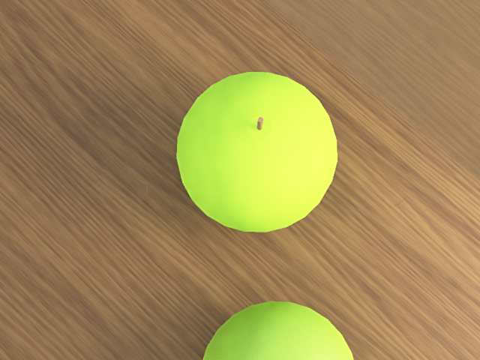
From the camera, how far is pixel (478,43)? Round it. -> roughly 105 centimeters
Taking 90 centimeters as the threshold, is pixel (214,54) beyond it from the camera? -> nope
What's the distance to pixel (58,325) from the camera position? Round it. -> roughly 34 centimeters
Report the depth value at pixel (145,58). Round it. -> roughly 38 centimeters
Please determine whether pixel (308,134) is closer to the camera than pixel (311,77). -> yep
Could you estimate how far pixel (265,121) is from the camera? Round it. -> roughly 29 centimeters
